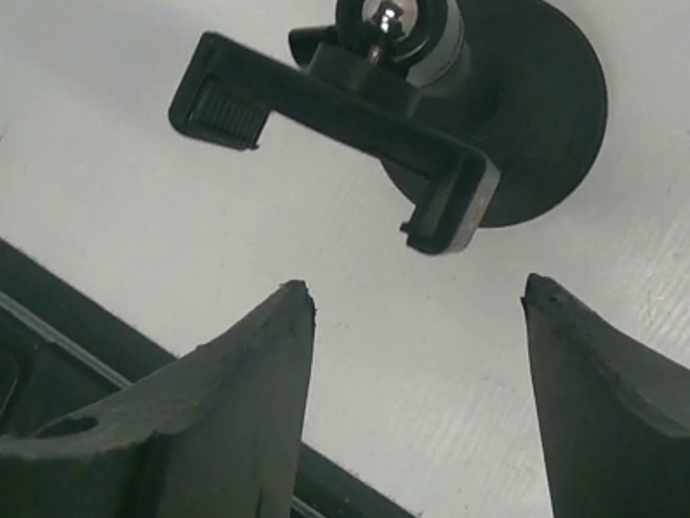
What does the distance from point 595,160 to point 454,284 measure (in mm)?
88

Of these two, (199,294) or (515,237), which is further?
(199,294)

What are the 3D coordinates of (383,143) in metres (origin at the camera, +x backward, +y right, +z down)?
(-0.141, 0.008, -0.024)

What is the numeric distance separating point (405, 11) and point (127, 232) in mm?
274

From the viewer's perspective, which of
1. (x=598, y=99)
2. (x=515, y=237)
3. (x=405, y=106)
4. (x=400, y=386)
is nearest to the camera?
(x=405, y=106)

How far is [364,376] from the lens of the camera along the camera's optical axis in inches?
13.59

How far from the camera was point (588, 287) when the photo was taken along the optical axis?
1.001 feet

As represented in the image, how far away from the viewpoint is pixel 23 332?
411 mm

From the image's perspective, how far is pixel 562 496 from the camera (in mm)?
109

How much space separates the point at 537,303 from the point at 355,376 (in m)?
0.228

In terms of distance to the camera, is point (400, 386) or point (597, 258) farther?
point (400, 386)

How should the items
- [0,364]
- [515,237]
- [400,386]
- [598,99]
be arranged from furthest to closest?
[0,364], [400,386], [515,237], [598,99]

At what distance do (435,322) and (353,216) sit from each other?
66 mm

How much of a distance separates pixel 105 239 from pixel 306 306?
28.3 centimetres

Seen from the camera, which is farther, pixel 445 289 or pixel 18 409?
pixel 18 409

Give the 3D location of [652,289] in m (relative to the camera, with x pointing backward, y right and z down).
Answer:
(-0.296, 0.139, 0.014)

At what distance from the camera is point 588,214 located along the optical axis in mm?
303

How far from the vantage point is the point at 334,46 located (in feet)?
0.499

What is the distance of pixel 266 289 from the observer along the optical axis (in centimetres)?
36.1

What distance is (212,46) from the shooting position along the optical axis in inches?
6.00

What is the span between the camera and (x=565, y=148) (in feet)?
0.968

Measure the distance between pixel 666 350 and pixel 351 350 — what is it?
0.150m

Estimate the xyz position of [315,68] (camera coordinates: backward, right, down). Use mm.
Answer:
(-149, -6, -42)
